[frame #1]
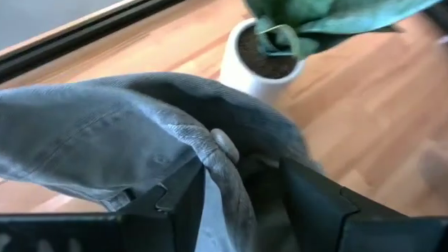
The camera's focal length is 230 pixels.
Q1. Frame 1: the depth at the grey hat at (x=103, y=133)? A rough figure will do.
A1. 0.12 m

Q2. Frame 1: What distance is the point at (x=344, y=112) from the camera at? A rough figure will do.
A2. 0.36 m

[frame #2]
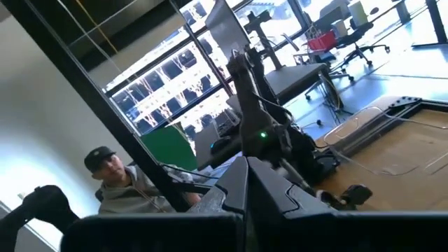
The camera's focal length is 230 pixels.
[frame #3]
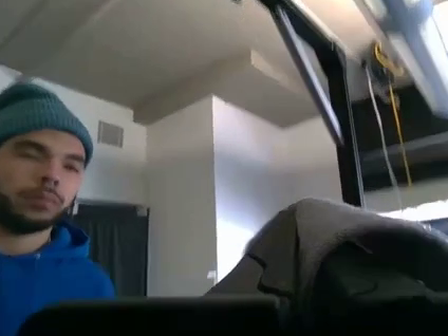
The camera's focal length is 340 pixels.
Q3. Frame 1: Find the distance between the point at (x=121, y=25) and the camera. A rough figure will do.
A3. 0.35 m

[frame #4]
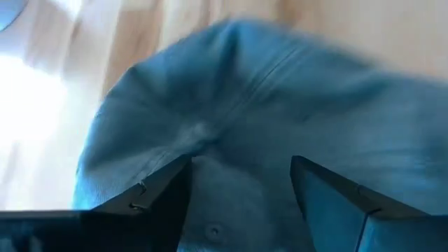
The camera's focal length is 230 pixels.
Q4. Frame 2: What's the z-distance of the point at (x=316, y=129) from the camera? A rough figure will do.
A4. 2.74 m

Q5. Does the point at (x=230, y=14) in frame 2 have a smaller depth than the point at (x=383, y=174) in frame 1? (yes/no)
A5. no

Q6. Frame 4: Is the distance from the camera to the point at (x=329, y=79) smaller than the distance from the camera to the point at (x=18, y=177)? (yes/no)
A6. yes

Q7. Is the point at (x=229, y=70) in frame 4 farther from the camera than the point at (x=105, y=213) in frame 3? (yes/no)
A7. no

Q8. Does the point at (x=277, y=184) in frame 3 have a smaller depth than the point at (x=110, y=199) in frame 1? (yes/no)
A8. no

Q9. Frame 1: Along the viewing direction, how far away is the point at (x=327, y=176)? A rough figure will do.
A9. 0.32 m

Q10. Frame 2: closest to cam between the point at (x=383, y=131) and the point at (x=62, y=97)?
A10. the point at (x=383, y=131)

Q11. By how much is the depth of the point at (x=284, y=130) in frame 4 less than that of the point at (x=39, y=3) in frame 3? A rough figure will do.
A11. 2.30 m

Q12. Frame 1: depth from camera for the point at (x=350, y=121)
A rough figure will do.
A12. 0.35 m

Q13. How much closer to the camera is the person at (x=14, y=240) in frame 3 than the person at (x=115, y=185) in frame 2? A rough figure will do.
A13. 0.80 m

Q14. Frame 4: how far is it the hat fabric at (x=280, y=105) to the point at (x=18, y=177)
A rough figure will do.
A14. 0.22 m

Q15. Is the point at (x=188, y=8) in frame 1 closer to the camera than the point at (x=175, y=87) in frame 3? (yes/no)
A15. yes

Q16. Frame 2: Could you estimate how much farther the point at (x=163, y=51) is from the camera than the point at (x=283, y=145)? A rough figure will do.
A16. 2.93 m

